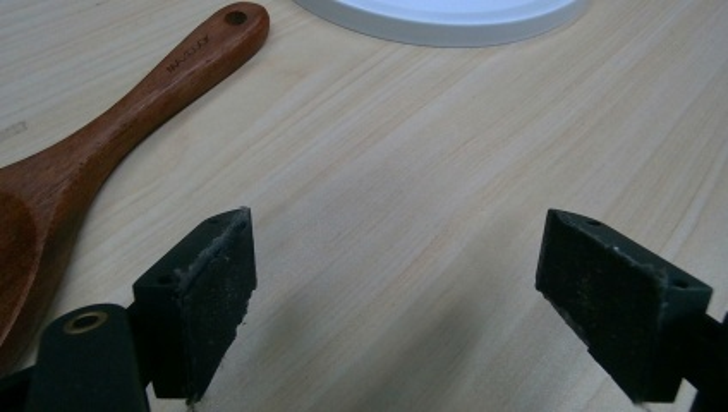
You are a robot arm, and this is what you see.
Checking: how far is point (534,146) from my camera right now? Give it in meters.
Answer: 0.153
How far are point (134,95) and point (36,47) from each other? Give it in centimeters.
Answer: 7.4
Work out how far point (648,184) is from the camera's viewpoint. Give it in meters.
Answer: 0.147
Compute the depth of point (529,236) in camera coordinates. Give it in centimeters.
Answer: 13.4
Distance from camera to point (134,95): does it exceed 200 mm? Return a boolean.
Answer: False
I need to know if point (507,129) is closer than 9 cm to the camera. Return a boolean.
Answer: False
